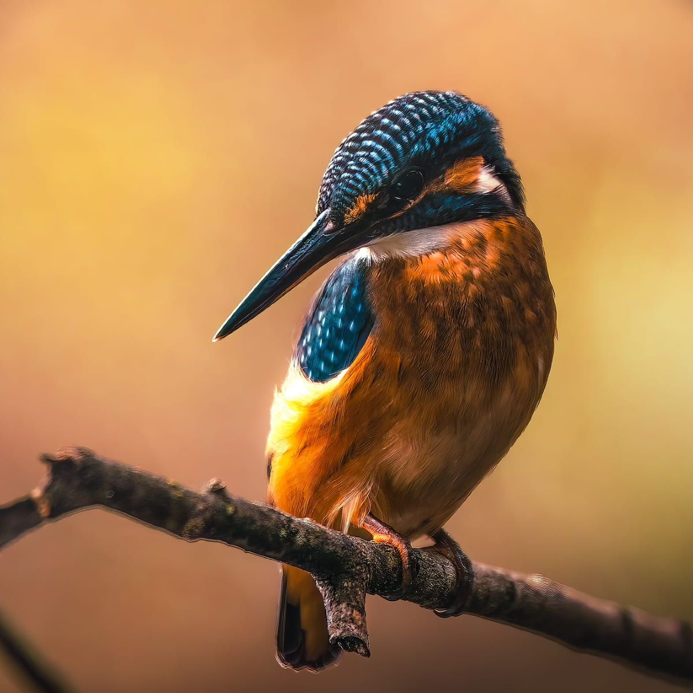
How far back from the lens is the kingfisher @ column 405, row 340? The camera is 0.218 metres from the kingfisher @ column 405, row 340.
